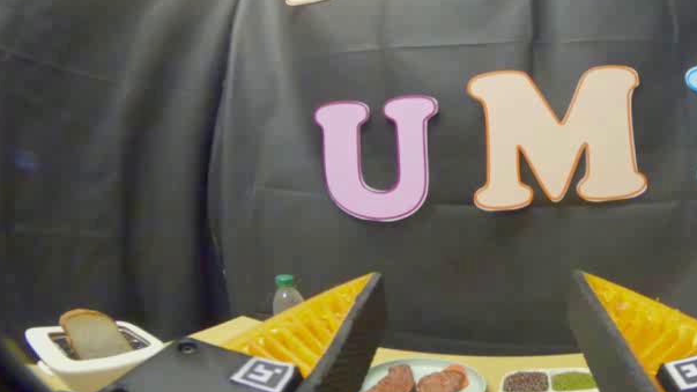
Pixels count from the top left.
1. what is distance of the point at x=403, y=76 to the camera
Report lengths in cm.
Around 74.4 centimetres.
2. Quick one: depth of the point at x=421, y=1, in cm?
I'd estimate 70.9 centimetres.
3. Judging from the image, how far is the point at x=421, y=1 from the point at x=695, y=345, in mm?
Close to 838 millimetres.
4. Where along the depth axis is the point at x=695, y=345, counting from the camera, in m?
Roughly 0.062 metres.
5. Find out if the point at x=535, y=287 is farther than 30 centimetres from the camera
yes
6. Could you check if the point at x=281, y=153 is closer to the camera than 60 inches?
yes
